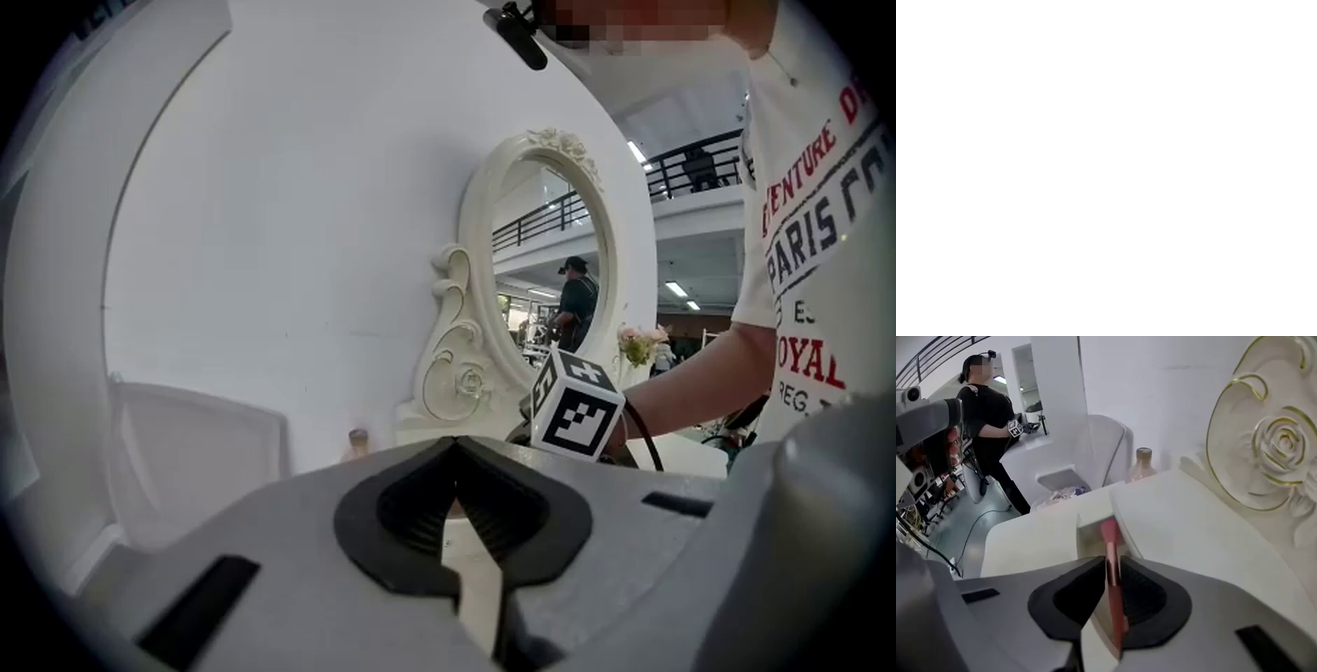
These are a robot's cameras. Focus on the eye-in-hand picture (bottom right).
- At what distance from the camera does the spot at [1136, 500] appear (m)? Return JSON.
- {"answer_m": 0.143}
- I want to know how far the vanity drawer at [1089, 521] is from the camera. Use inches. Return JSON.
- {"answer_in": 6.1}
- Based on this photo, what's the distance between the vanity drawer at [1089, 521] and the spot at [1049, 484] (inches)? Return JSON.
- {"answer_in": 30.3}
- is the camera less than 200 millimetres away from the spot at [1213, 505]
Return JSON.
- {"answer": true}
